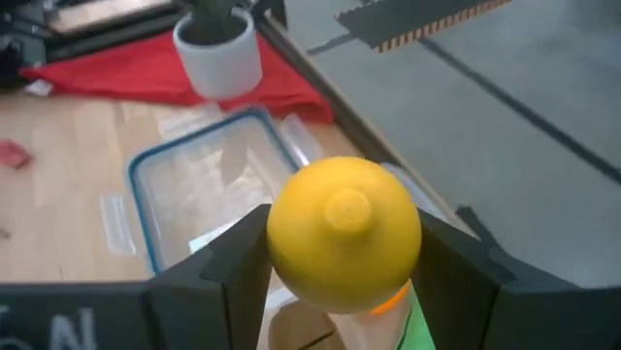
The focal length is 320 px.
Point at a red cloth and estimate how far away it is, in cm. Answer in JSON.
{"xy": [132, 72], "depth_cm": 44.6}
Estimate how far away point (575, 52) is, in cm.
173.5
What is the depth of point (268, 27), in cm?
48.2
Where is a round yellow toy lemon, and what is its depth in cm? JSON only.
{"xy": [343, 224], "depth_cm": 7.5}
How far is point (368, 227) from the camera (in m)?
0.076
